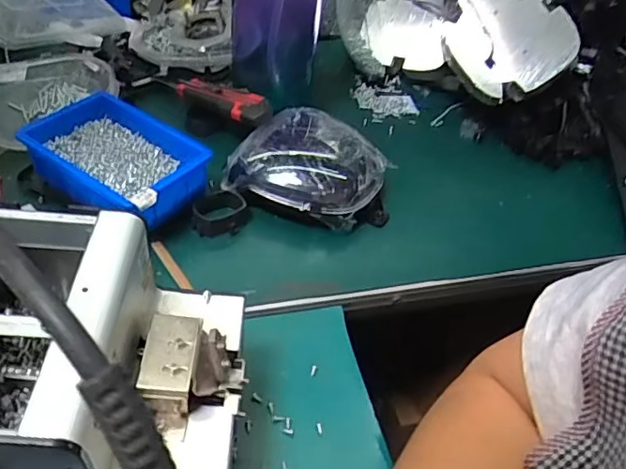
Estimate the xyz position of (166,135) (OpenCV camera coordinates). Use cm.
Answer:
(-13.5, -9.1, 49.8)

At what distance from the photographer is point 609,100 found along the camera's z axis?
2.057 feet

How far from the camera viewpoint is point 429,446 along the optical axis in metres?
0.32

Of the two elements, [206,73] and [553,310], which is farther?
[206,73]

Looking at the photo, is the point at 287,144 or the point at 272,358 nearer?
the point at 272,358

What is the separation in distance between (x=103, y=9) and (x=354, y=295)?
1.617ft

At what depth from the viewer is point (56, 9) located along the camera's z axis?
599 mm

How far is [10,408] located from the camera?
293 millimetres

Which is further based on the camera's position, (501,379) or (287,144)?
(287,144)

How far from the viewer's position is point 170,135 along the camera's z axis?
495 mm

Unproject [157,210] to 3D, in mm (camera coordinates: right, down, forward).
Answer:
(-129, -20, 447)

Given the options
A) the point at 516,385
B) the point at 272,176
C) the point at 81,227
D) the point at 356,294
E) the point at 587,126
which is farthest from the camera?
the point at 587,126

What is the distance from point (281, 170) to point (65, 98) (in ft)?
0.89

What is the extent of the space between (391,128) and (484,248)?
170 millimetres

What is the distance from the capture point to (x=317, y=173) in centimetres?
50.7

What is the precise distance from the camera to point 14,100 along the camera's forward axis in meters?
0.59

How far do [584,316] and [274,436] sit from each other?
0.668ft

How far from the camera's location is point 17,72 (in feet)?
2.02

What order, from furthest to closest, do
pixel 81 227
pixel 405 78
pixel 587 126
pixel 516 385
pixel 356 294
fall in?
pixel 405 78 > pixel 587 126 > pixel 356 294 > pixel 516 385 > pixel 81 227

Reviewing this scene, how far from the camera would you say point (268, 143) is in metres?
0.51

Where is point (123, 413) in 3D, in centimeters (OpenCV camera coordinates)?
(-3.9, 3.7, 11.1)

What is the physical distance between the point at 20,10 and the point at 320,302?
444 mm

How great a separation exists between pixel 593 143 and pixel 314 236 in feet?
1.11
